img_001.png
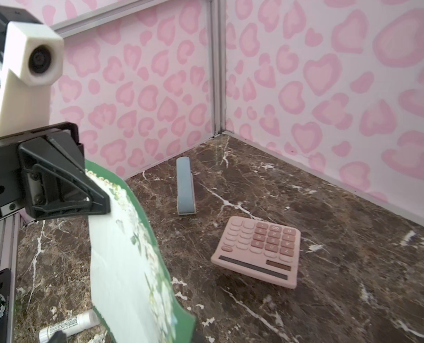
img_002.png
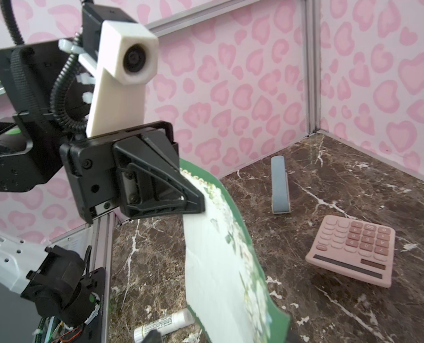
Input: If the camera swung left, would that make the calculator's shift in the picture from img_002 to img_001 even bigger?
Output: no
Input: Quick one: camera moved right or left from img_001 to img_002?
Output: left
